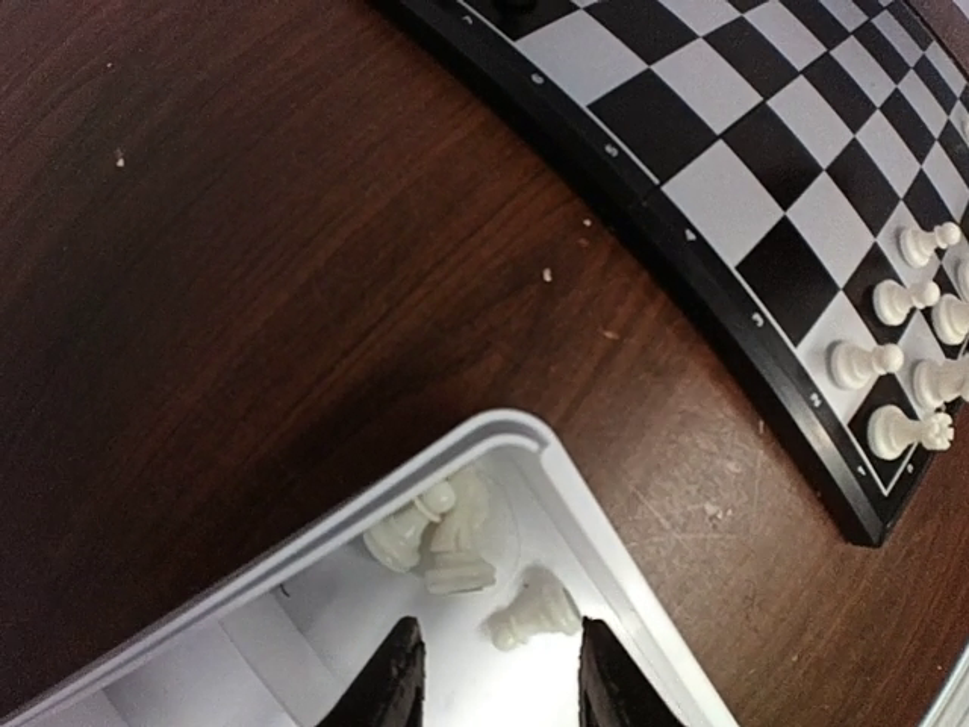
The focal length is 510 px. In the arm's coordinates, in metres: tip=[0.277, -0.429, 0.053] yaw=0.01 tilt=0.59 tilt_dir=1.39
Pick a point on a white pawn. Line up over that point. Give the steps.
White pawn: at (856, 364)
Going straight down, the gripper lands at: (485, 594)
Offset right in the picture ~ 0.112 m
Offset up in the picture ~ 0.063 m
Picture right, in the arm's axes = (cos(yaw), sin(yaw)) = (cos(0.01), sin(0.01)) = (1.000, 0.010)
Picture up, in the arm's axes = (-sin(yaw), cos(yaw)) = (-0.010, 1.000)
Move = offset right * picture right + offset up * picture up = 0.112 * (1.000, 0.010) + 0.063 * (-0.010, 1.000) = (0.111, 0.064) m
Target = tip + move = (0.277, -0.429) + (0.111, 0.064) = (0.388, -0.365) m
Distance to move = sqrt(0.111**2 + 0.064**2) = 0.128 m
Already lined up (within 0.02 m)? 0.128 >= 0.02, so no
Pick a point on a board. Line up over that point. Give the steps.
Board: at (759, 143)
Going straight down, the gripper lands at: (485, 594)
Offset right in the picture ~ 0.088 m
Offset up in the picture ~ 0.137 m
Picture right, in the arm's axes = (cos(yaw), sin(yaw)) = (cos(0.01), sin(0.01)) = (1.000, 0.010)
Picture up, in the arm's axes = (-sin(yaw), cos(yaw)) = (-0.010, 1.000)
Move = offset right * picture right + offset up * picture up = 0.088 * (1.000, 0.010) + 0.137 * (-0.010, 1.000) = (0.087, 0.138) m
Target = tip + move = (0.277, -0.429) + (0.087, 0.138) = (0.364, -0.291) m
Distance to move = sqrt(0.087**2 + 0.138**2) = 0.163 m
Already lined up (within 0.02 m)? 0.163 >= 0.02, so no
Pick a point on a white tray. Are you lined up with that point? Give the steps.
White tray: at (261, 655)
Going straight down, the gripper lands at: (485, 594)
Offset right in the picture ~ -0.064 m
Offset up in the picture ~ -0.022 m
Picture right, in the arm's axes = (cos(yaw), sin(yaw)) = (cos(0.01), sin(0.01)) = (1.000, 0.010)
Picture up, in the arm's axes = (-sin(yaw), cos(yaw)) = (-0.010, 1.000)
Move = offset right * picture right + offset up * picture up = -0.064 * (1.000, 0.010) + (-0.022) * (-0.010, 1.000) = (-0.064, -0.023) m
Target = tip + move = (0.277, -0.429) + (-0.064, -0.023) = (0.213, -0.452) m
Distance to move = sqrt((-0.064)**2 + (-0.023)**2) = 0.068 m
Lined up (within 0.02 m)? 0.068 >= 0.02, so no
